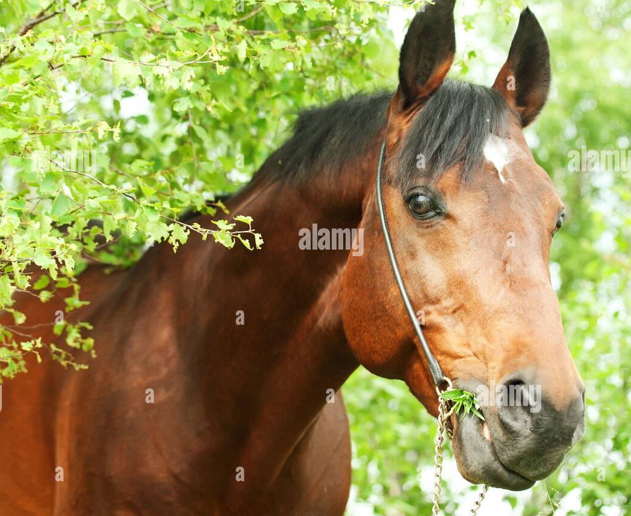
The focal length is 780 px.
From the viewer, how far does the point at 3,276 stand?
110 inches

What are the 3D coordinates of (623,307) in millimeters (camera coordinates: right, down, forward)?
(2478, 400, 6200)

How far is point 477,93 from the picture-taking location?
287 centimetres

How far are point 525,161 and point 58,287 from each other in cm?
215

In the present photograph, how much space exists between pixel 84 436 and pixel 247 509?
0.81 m

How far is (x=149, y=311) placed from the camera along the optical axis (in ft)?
12.0

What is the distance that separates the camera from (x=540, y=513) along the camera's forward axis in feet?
8.29

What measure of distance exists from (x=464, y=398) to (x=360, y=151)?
3.77 feet

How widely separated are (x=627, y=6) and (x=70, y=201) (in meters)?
19.1

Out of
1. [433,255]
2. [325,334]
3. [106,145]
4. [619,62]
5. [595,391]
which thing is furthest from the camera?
[619,62]

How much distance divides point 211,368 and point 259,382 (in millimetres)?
232

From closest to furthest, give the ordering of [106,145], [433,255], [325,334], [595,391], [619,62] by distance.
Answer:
1. [433,255]
2. [325,334]
3. [106,145]
4. [595,391]
5. [619,62]

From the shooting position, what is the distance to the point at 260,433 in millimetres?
3310

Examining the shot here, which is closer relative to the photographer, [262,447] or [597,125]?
[262,447]

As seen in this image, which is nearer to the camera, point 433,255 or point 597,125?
point 433,255

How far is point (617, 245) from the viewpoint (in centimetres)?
601

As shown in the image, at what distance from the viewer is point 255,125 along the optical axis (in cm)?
460

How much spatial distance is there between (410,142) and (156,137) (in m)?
2.76

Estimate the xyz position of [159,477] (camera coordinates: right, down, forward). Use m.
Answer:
(-0.67, 0.95, 3.35)

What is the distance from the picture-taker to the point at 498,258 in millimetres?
2506

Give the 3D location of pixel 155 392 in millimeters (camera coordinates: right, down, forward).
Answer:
(-708, 596, 3449)

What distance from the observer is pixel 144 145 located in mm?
4459

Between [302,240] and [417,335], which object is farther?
[302,240]
